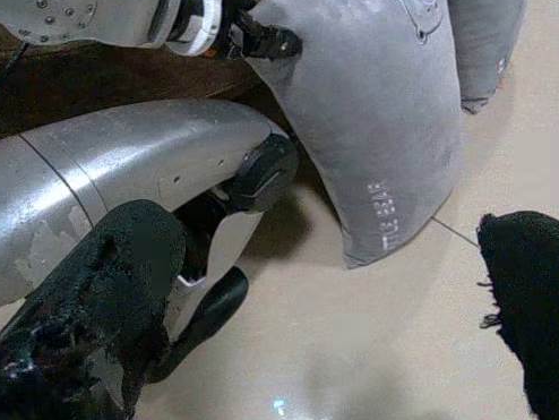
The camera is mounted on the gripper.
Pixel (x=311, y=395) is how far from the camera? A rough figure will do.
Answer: Around 62 cm
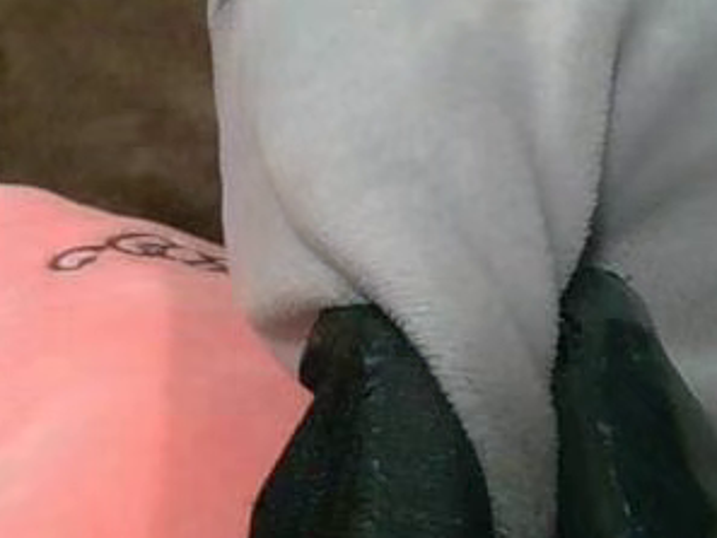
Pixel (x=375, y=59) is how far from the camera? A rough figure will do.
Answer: Around 10 cm
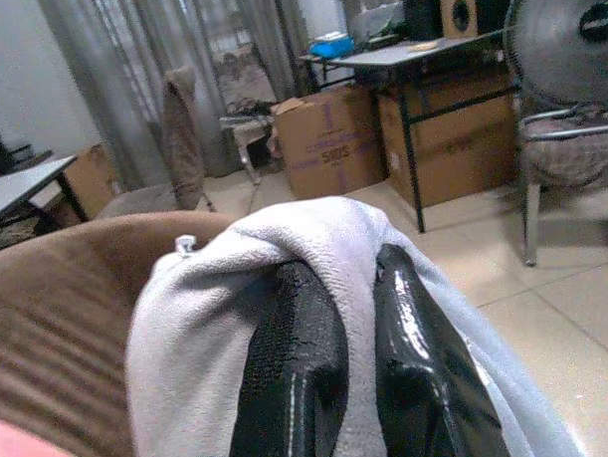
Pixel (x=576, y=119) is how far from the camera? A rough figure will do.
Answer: Around 124 cm
